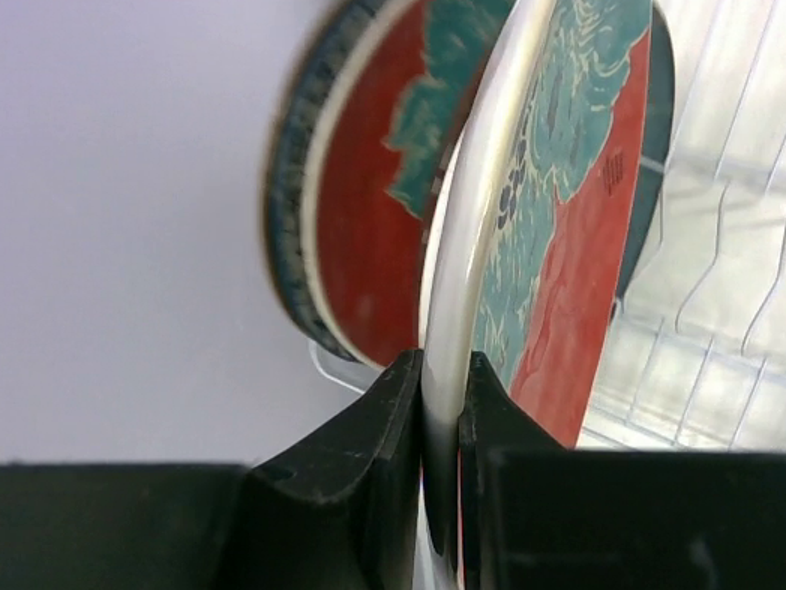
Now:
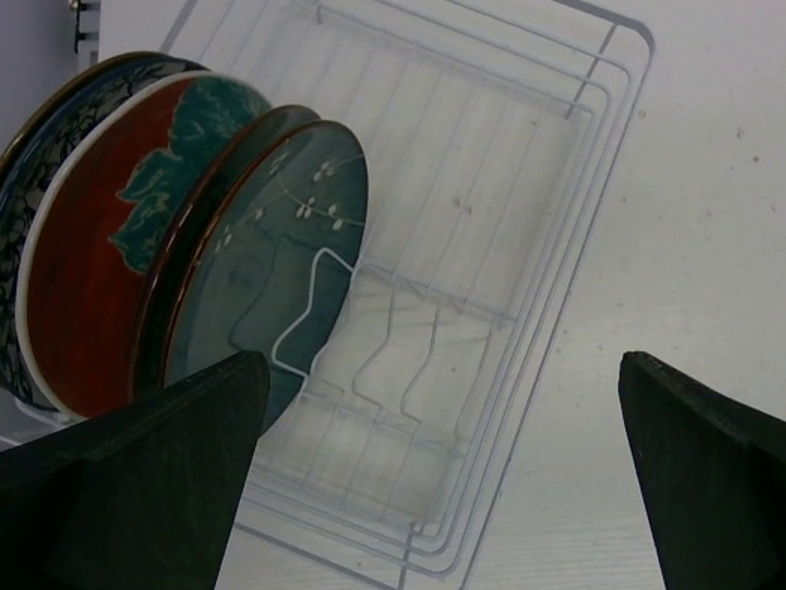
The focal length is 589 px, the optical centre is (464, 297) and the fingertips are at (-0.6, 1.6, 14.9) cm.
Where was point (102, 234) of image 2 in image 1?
[379, 189]
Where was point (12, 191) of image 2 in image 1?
[288, 164]
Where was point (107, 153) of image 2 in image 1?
[362, 98]
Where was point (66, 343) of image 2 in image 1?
[369, 303]
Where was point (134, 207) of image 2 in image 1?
[404, 152]
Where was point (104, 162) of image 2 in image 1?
[362, 109]
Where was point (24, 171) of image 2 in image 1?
[293, 141]
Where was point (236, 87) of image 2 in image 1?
out of view
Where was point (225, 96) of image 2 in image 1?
out of view
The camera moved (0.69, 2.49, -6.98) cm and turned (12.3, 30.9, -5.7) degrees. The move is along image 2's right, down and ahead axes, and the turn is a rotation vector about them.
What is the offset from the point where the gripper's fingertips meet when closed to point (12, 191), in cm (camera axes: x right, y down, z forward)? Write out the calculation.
Match in image 1: (288, 164)
Lens distortion: small
Without the rotation = (288, 164) rotated by (-12.3, -30.9, 5.7) degrees = (-146, 227)
Parallax in x = -146 - 12 = -158 px
Pixels from centre = -146 - 464 = -610 px
Depth = (focal length * move right - pixels from centre * move ahead) / parallax = (589 * 0.69 - (-610) * (-6.98)) / (-158) = (406.41 - 4257.8) / (-158) = -3851.39 / (-158) = 24.4 cm
Right of the camera: about -19.0 cm
Down from the camera: about -4.5 cm
From the fingertips = (right, down, depth) - fingertips = (-19.0, -4.5, 24.4) - (-0.6, 1.6, 14.9) = (-18.4, -6.1, 9.5) cm
Between the fingers? no
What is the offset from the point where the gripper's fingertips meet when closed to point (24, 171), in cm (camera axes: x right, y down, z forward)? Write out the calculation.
Match in image 1: (293, 141)
Lens distortion: small
Without the rotation = (293, 141) rotated by (-12.3, -30.9, 5.7) degrees = (-129, 199)
Parallax in x = -129 - 24 = -153 px
Pixels from centre = -129 - 464 = -593 px
Depth = (focal length * move right - pixels from centre * move ahead) / parallax = (589 * 0.69 - (-593) * (-6.98)) / (-153) = (406.41 - 4139.14) / (-153) = -3732.73 / (-153) = 24.4 cm
Right of the camera: about -18.5 cm
Down from the camera: about -5.3 cm
From the fingertips = (right, down, depth) - fingertips = (-18.5, -5.3, 24.4) - (-0.6, 1.6, 14.9) = (-17.9, -6.9, 9.5) cm
Between the fingers? no
